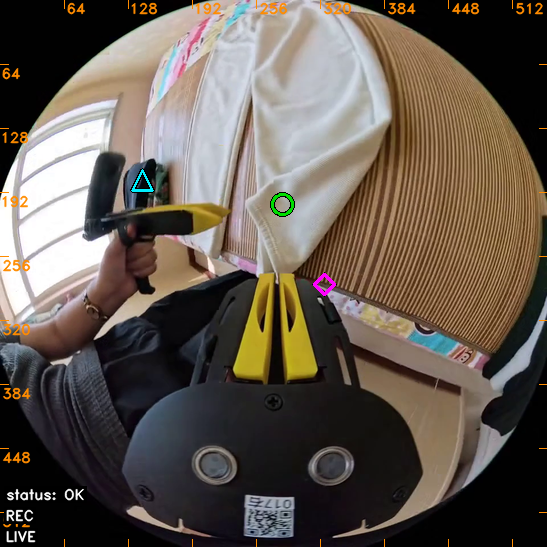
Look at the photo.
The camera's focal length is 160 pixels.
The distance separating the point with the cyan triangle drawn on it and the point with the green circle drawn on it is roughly 65.5 centimeters.
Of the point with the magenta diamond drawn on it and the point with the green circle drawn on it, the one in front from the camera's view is the point with the green circle drawn on it.
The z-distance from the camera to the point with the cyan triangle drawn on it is 44.2 centimeters.
